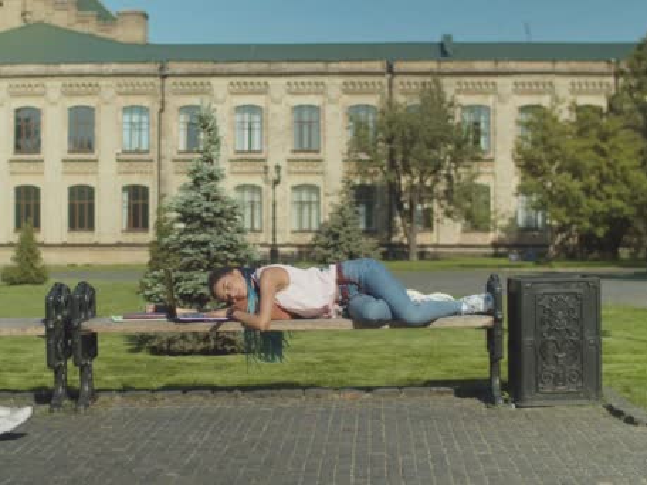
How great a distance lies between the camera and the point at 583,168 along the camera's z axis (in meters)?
38.8

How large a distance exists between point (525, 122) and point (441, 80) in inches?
346

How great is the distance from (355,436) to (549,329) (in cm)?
192

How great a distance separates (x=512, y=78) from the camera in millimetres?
48616

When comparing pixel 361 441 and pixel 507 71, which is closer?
pixel 361 441

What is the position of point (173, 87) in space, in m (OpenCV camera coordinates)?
(-7.79, -8.09, 48.56)

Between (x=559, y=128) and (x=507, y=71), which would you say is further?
(x=507, y=71)

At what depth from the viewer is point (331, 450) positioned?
6.20 metres

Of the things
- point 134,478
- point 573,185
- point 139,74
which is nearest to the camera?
point 134,478

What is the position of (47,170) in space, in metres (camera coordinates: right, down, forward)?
(-14.45, -3.75, 48.63)

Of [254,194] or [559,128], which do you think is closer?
[559,128]

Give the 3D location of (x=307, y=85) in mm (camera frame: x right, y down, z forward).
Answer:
(-848, -8126, 48560)

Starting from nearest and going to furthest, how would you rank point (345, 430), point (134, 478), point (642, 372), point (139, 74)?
point (134, 478), point (345, 430), point (642, 372), point (139, 74)

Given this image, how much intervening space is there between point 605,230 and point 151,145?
22.9 metres

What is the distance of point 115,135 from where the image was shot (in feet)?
159

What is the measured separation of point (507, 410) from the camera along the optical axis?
7.51 m

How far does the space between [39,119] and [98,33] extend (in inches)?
319

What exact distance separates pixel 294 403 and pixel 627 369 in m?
4.10

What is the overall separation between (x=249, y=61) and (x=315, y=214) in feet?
28.4

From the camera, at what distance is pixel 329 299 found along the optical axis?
24.8 feet

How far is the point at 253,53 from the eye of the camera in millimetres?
52432

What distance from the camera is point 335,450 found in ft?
20.3

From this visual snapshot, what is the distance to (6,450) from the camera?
6.21 meters
